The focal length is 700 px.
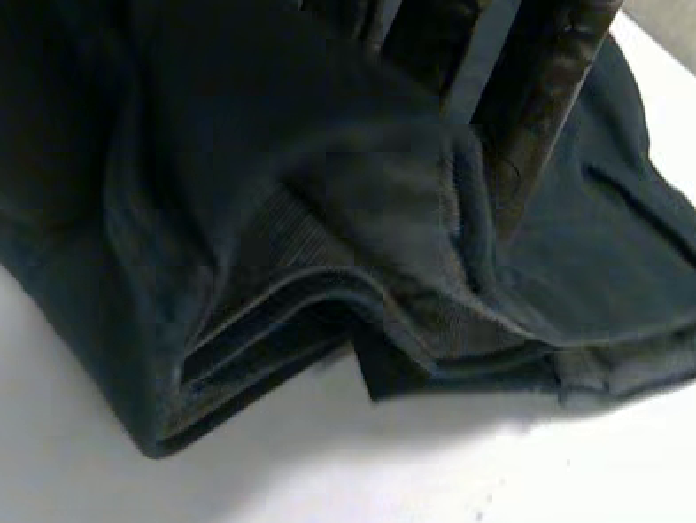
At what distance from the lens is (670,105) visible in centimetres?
48.8

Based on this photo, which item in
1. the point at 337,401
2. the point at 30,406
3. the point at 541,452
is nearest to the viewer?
the point at 30,406

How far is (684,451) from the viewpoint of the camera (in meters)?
0.213

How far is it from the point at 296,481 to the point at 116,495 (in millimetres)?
35

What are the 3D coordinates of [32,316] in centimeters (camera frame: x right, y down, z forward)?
(-5.6, 1.0, 11.9)

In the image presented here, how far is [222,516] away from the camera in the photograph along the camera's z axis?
0.118 meters

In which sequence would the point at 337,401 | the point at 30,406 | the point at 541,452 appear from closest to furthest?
the point at 30,406 < the point at 337,401 < the point at 541,452

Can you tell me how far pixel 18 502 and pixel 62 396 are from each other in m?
0.019

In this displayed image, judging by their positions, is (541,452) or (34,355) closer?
(34,355)

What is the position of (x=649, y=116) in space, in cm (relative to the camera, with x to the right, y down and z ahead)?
(17.9, -8.8, 43.8)

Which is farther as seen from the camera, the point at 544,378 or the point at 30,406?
the point at 544,378

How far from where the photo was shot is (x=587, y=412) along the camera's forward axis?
198 millimetres

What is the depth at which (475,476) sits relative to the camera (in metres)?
0.159

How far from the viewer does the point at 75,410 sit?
0.373 feet

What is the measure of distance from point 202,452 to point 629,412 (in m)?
0.137

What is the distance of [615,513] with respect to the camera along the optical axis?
0.584ft

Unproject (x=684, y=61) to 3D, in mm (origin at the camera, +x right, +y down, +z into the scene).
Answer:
(283, -171, 620)

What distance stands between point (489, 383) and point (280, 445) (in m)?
0.065

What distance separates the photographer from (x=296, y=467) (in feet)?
0.436

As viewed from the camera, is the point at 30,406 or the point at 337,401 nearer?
the point at 30,406

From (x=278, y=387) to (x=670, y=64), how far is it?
0.556m

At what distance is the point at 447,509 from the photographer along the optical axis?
0.484ft

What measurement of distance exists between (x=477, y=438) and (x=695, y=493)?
76mm
